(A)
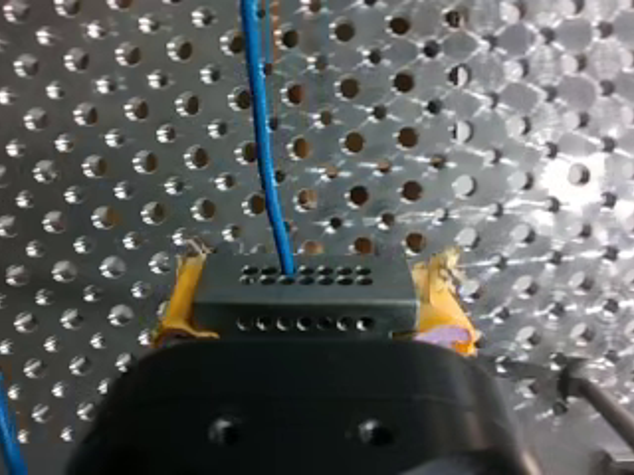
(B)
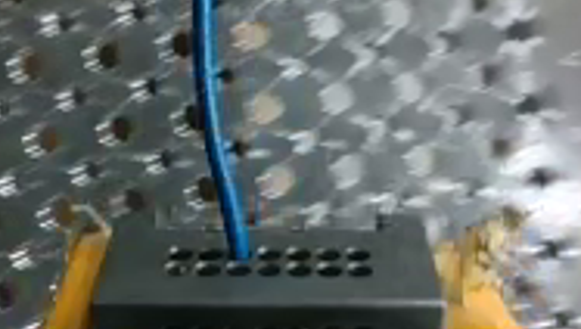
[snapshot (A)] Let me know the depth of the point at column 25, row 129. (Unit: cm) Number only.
23.1

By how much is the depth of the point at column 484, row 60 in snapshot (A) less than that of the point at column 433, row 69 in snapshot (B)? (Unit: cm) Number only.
3.4

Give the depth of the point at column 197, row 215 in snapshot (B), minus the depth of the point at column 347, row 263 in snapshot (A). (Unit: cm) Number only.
12.6

